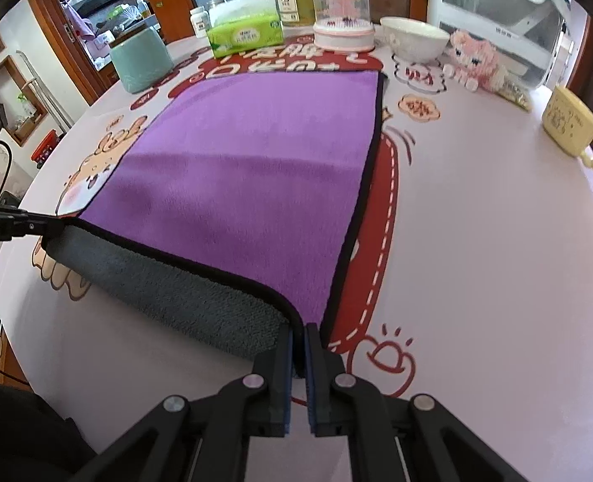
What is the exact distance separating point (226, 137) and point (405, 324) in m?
0.230

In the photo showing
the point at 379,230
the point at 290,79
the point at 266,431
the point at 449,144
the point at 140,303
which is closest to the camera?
the point at 266,431

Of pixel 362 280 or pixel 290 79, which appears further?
pixel 290 79

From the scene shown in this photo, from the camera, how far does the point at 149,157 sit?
24.6cm

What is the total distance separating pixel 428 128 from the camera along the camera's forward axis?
0.223 m

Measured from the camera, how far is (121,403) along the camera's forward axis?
134 millimetres

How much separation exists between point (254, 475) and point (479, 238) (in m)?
0.233

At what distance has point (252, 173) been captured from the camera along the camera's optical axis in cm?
20.8

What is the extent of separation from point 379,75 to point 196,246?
28.7cm

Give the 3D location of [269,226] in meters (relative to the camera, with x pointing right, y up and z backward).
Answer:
(-0.019, 0.010, -0.182)

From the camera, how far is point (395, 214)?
0.180m

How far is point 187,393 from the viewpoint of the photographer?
0.449 feet

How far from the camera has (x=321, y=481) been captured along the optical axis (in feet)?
0.334

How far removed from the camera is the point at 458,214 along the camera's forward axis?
174mm

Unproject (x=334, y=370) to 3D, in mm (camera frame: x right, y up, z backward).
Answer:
(13, -43, -78)

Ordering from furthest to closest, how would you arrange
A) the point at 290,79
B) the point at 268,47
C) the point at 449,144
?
the point at 268,47, the point at 290,79, the point at 449,144

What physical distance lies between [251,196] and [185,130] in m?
0.146

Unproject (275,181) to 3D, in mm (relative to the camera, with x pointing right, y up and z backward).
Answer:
(-17, 47, -201)

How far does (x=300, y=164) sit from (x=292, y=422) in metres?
0.190

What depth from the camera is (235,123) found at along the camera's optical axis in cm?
24.7

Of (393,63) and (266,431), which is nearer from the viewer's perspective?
(266,431)

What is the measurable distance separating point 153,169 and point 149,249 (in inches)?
4.89

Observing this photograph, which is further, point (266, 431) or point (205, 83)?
point (205, 83)
